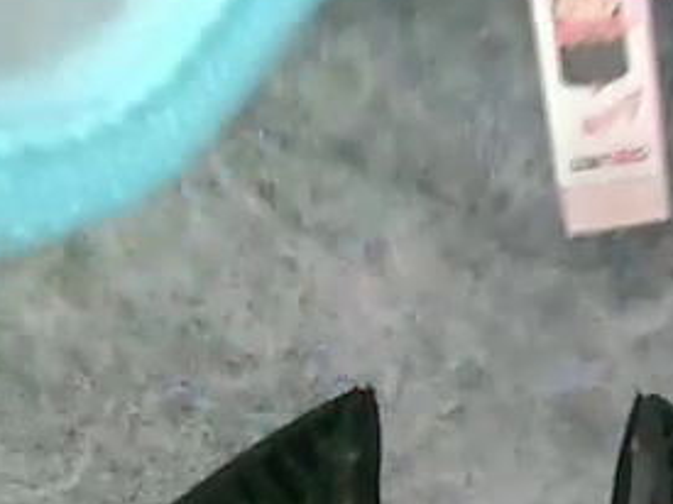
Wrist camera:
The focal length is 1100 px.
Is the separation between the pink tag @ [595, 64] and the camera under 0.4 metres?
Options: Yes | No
Yes
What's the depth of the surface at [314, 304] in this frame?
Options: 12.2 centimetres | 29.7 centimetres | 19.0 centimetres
19.0 centimetres
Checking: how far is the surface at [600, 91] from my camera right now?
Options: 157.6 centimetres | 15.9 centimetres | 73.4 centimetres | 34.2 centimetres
15.9 centimetres
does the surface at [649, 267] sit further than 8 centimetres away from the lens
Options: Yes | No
Yes
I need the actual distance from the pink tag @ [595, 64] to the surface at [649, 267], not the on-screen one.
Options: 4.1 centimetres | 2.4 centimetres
4.1 centimetres
